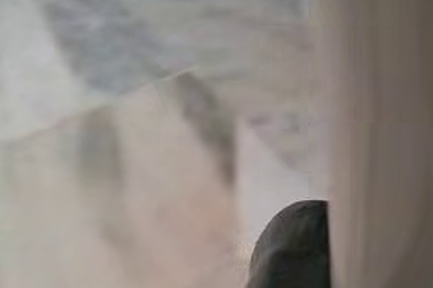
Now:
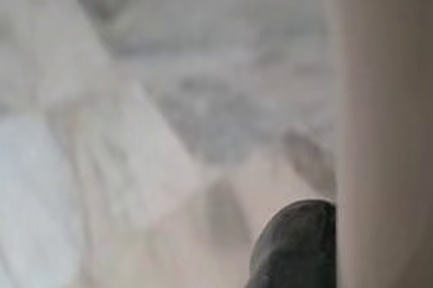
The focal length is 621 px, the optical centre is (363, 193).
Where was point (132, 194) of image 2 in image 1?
out of view
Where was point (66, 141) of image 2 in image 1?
out of view
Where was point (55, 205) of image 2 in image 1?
out of view
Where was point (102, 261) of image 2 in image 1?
out of view
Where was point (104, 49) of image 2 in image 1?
out of view
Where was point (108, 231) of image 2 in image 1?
out of view
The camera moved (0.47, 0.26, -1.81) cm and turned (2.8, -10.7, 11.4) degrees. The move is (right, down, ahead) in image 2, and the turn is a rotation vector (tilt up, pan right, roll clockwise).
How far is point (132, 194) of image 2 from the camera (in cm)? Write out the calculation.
Same point in image 1: out of view, so can't triangulate
Depth ≈ 95.2 cm
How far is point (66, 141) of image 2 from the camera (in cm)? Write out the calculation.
Same point in image 1: out of view, so can't triangulate
Depth ≈ 99.5 cm
